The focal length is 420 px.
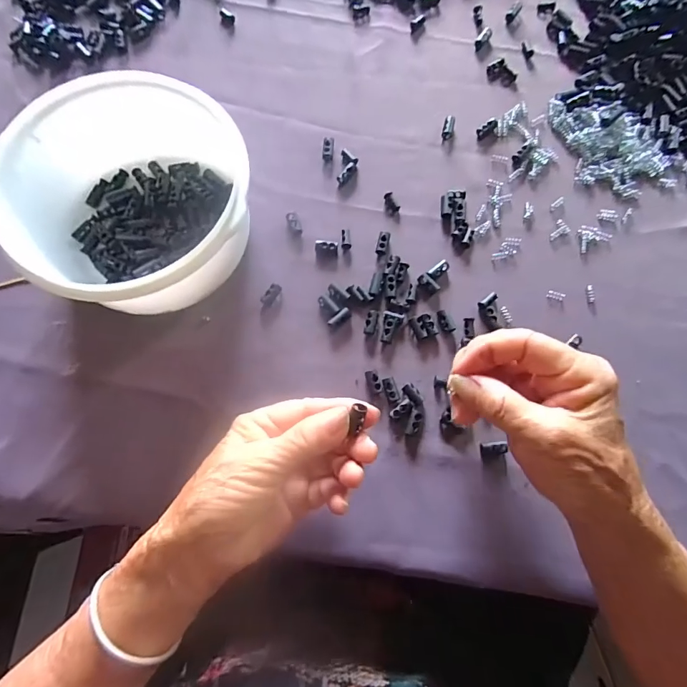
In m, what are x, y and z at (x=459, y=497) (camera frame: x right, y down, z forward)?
(0.082, 0.109, 0.294)

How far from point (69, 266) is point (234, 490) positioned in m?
0.231

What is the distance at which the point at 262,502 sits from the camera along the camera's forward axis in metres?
0.221

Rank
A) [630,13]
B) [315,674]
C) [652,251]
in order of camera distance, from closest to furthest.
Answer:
[315,674], [652,251], [630,13]

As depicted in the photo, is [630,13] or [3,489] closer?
[3,489]

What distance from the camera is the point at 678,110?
1.194ft

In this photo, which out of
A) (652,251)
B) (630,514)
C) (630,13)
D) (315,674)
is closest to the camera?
(630,514)

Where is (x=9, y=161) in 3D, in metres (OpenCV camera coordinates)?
(-0.223, -0.122, 0.278)

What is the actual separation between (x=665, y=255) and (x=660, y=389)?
0.111 meters

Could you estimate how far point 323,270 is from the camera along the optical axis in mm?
334

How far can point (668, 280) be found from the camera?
33.3 cm

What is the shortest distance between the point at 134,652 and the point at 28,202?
29.7 cm

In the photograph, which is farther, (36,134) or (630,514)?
(36,134)

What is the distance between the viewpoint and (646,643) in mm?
241

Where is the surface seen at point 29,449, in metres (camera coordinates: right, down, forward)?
(-0.221, 0.075, 0.293)

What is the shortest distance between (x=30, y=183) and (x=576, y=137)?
433 millimetres

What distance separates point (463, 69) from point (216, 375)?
1.151 ft

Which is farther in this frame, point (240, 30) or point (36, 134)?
point (240, 30)

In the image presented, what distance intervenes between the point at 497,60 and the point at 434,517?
0.396 metres

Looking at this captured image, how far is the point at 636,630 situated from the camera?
0.803 ft

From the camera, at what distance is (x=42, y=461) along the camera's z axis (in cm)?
29.2

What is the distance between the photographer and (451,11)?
0.394 m

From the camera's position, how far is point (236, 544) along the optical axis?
0.226 meters
